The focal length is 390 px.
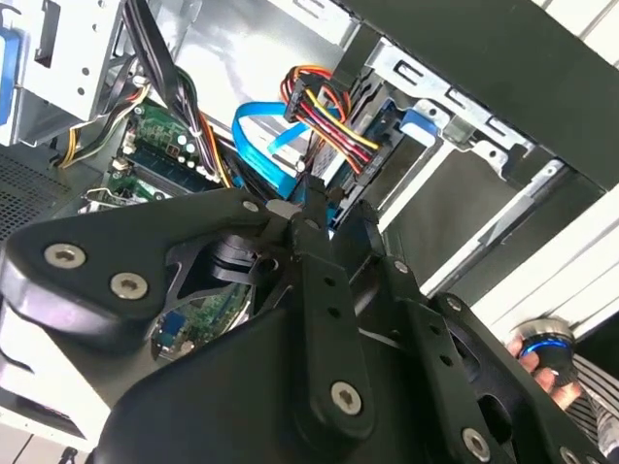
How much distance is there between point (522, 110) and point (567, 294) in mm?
350

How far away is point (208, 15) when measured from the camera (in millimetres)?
300

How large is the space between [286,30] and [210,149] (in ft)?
0.38

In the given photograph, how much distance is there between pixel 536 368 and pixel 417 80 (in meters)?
0.40

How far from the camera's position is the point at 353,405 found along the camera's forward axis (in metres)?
0.07

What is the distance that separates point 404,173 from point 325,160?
56 millimetres

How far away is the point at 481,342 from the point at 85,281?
0.10 m

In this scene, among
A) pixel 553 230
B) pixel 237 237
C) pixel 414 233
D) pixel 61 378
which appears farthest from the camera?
pixel 414 233

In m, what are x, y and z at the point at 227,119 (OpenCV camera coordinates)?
(-0.073, -0.100, 0.343)

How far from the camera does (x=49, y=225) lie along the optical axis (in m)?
0.07

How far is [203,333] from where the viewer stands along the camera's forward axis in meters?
0.47

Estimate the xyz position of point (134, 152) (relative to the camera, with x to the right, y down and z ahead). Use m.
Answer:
(-0.151, -0.068, 0.330)

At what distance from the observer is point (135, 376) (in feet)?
0.22

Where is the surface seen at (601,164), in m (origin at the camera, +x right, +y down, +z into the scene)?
(0.124, -0.029, 0.162)

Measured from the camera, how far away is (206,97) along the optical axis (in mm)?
336

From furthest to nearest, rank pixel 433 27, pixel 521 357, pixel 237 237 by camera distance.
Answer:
pixel 521 357 > pixel 433 27 > pixel 237 237

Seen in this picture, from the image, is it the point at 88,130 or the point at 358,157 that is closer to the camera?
the point at 358,157

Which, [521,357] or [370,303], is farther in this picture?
[521,357]

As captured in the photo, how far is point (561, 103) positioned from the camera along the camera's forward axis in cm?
15.0

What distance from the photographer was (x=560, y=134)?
0.16 metres

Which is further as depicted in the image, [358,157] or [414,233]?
[414,233]

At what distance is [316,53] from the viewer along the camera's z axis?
31.0 cm

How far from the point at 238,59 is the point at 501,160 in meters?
0.23
